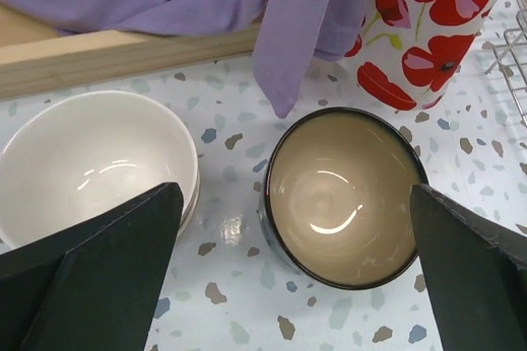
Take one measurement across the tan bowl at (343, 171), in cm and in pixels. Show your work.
True size ≈ 12.0 cm
Opposite edges: (330, 284), (356, 109)
Size in pixels = √((356 - 330)² + (284 - 109)²) = 177 px
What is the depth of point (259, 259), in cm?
32.7
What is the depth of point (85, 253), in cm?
8.6
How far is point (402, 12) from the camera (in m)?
0.260
